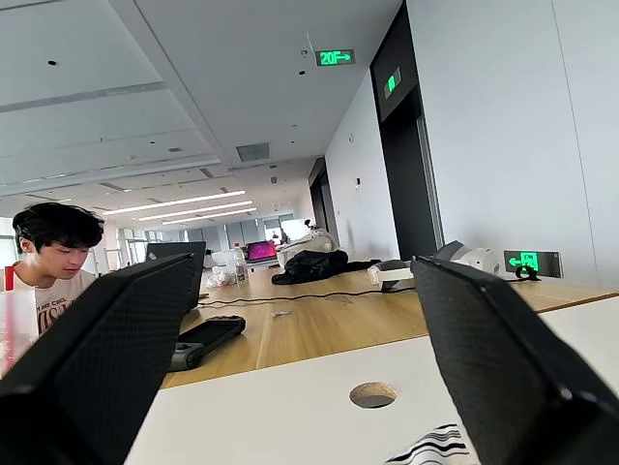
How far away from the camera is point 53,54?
201.1cm

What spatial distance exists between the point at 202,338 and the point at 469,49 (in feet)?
6.484

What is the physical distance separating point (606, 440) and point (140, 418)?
8.6cm

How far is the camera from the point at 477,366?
6.5cm

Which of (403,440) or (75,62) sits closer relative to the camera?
(403,440)

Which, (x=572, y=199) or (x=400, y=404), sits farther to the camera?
(x=572, y=199)

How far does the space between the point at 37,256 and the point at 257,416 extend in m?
0.917

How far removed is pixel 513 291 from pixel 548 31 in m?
1.694

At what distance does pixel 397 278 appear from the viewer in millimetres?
694

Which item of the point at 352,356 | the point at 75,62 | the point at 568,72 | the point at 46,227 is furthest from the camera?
the point at 75,62

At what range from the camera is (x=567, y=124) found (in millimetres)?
1173

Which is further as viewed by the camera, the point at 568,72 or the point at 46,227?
the point at 568,72

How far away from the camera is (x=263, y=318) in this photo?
0.735 m

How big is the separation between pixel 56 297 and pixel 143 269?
3.642 ft

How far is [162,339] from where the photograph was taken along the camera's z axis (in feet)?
0.250

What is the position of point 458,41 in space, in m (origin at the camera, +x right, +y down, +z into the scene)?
(0.856, -1.187, 1.680)

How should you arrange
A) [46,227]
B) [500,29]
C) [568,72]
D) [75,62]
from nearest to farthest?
1. [46,227]
2. [568,72]
3. [500,29]
4. [75,62]

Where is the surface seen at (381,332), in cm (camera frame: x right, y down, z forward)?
(12.1, 14.3, 49.6)

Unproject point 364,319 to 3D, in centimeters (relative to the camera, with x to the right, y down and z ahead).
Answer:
(10.8, 14.2, 58.4)

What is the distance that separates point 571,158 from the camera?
1.182m

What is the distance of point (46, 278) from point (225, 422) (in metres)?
0.901

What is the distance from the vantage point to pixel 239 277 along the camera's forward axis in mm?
1588

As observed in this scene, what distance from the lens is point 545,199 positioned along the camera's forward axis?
4.334ft
